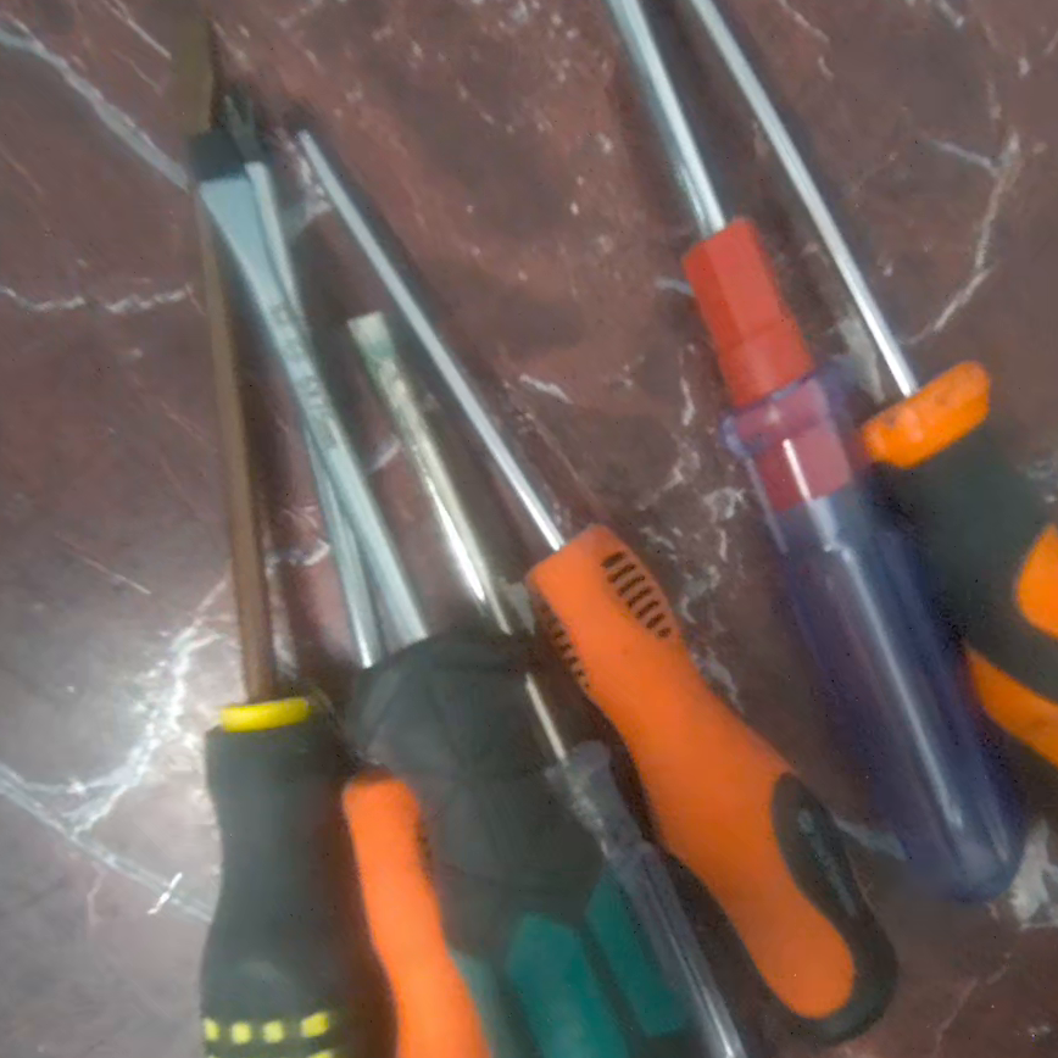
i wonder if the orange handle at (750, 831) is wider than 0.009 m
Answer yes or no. yes
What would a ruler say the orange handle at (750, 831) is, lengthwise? It's 0.08 m long.
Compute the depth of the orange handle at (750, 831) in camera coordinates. It's roughly 0.12 m from the lens.
